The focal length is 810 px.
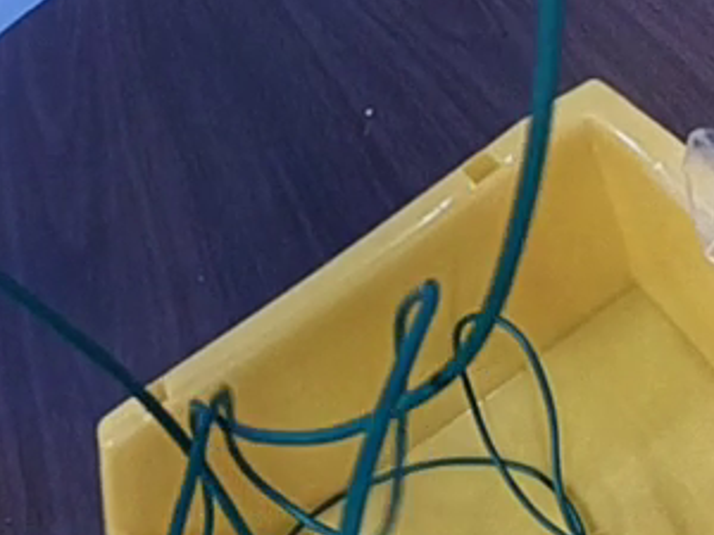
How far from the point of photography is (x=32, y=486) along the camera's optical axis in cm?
28.3

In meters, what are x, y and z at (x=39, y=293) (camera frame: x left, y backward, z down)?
(0.140, -0.337, 0.012)

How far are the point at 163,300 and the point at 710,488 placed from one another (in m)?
0.205

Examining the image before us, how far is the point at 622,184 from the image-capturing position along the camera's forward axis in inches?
6.80

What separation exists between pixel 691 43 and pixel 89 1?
35.9cm

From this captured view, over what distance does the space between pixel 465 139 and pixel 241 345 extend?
14.1 cm

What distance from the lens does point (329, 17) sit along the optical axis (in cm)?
35.1

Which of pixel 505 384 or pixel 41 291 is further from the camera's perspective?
pixel 41 291

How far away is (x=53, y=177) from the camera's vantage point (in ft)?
1.241

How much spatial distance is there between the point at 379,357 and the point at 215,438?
4.3cm

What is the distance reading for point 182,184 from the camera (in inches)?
13.13

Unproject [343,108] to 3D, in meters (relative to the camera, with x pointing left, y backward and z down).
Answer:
(0.005, -0.316, -0.063)

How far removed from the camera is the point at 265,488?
0.208m

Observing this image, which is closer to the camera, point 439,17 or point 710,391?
point 710,391

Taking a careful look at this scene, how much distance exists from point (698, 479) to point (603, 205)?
0.245 ft

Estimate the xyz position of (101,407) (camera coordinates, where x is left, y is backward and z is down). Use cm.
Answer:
(9.5, -28.8, 5.3)

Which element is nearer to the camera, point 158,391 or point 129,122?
point 158,391

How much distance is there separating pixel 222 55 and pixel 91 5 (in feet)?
0.474

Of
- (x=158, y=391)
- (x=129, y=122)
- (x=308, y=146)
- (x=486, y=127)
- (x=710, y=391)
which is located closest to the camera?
(x=158, y=391)

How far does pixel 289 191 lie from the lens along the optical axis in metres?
0.305

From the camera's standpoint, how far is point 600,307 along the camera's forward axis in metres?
0.224

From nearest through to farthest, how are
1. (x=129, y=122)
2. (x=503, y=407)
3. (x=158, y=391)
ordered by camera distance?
(x=158, y=391), (x=503, y=407), (x=129, y=122)

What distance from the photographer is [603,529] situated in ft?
0.640
